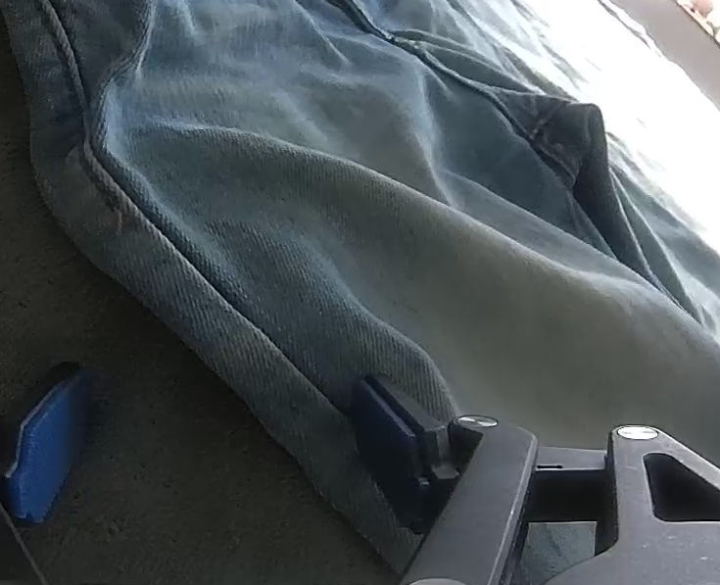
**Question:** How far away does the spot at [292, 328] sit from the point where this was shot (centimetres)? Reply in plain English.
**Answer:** Seen from the camera, the spot at [292, 328] lies at a depth of 15.8cm.

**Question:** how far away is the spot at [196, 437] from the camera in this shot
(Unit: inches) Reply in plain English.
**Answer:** The z-distance from the camera to the spot at [196, 437] is 5.9in.

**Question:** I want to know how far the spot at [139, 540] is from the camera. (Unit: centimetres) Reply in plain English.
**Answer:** The distance from the camera to the spot at [139, 540] is 13.0cm.

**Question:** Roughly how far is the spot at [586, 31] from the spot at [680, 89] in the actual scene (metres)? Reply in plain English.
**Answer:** In the real scene, the spot at [586, 31] and the spot at [680, 89] are separated by 0.352m, point to point.

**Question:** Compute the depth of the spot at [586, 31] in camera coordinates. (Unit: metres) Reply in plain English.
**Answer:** Seen from the camera, the spot at [586, 31] lies at a depth of 0.927m.

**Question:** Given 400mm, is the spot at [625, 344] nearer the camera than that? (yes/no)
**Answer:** Yes.

